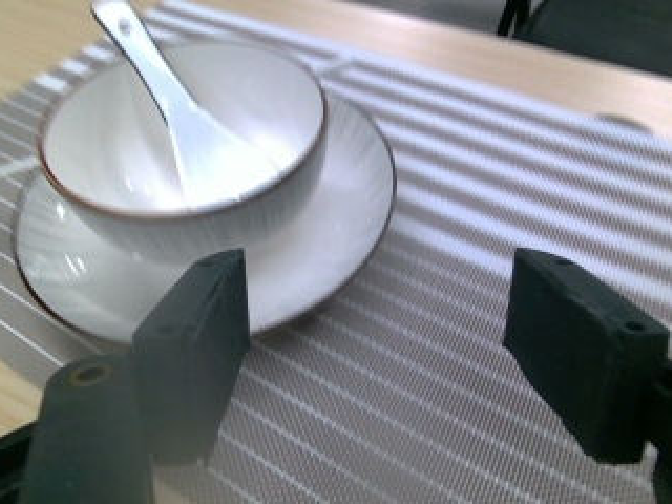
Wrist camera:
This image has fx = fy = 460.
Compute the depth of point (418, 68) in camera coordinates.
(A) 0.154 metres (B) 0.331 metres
(B) 0.331 metres
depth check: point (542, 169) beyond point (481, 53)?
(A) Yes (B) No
(B) No
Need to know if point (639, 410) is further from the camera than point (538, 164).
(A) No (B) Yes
(A) No
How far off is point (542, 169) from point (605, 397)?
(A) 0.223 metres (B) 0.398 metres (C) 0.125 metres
(A) 0.223 metres
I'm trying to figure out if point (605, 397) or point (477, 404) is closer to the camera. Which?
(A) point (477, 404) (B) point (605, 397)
(B) point (605, 397)
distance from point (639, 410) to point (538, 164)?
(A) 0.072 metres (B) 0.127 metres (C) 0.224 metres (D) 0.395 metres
(C) 0.224 metres
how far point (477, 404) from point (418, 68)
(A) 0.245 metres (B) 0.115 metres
(A) 0.245 metres
